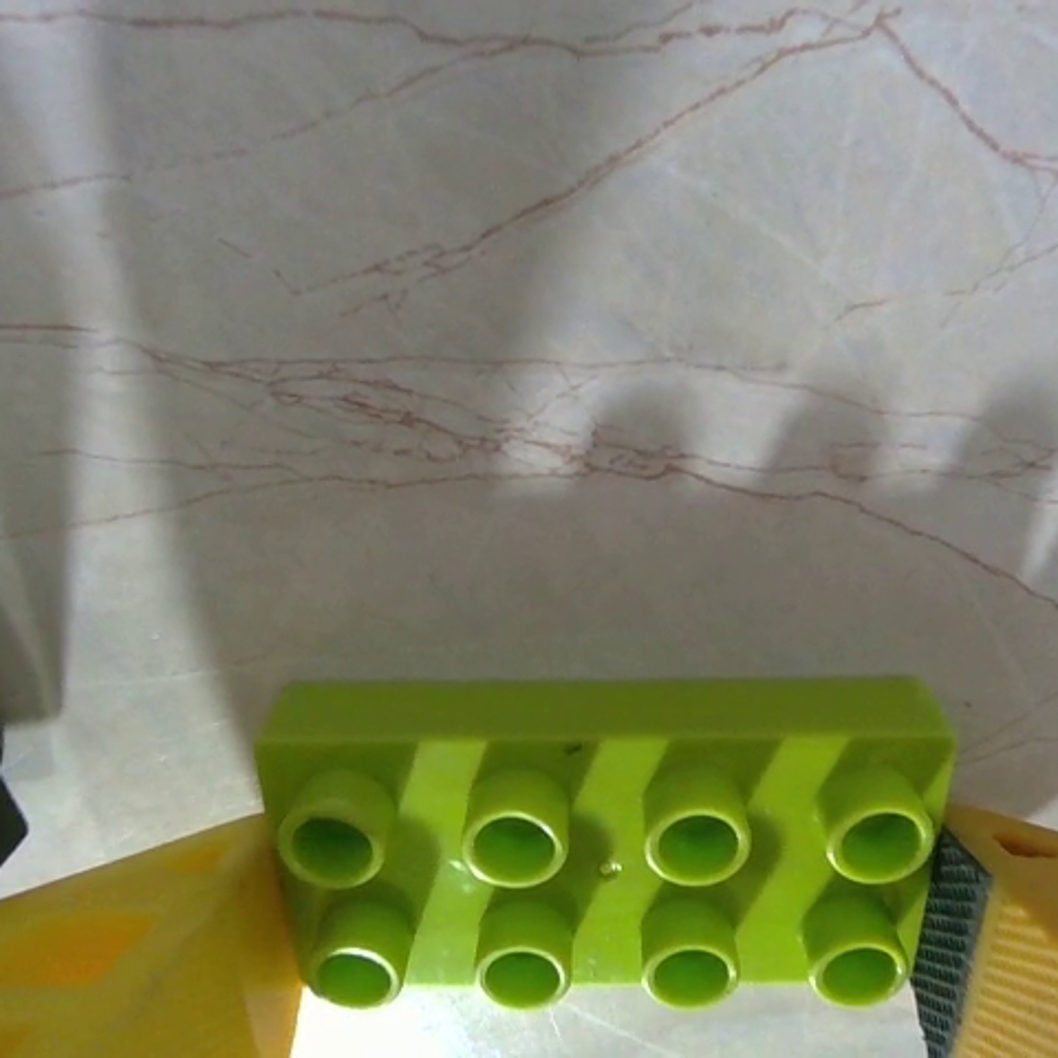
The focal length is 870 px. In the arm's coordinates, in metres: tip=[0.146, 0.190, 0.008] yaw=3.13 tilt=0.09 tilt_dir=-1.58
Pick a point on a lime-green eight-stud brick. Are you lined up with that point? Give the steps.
Lime-green eight-stud brick: pixel (607, 761)
Spot straight below the gripper: (609, 858)
Error right in the picture ≈ 0.000 m
Error up in the picture ≈ 0.018 m
Picture right, in the arm's axes = (cos(yaw), sin(yaw)) = (cos(3.13), sin(3.13)) = (-1.000, 0.012)
Picture up, in the arm's axes = (-sin(yaw), cos(yaw)) = (-0.012, -1.000)
Move = error right * picture right + error up * picture up = 0.000 * (-1.000, 0.012) + 0.018 * (-0.012, -1.000) = (0.000, -0.018) m
Target = tip + move = (0.146, 0.190) + (0.000, -0.018) = (0.146, 0.172) m
Distance to move = sqrt(0.000^2 + (-0.018)^2) = 0.018 m
Lined up (within 0.02 m)? 0.018 < 0.02, so yes
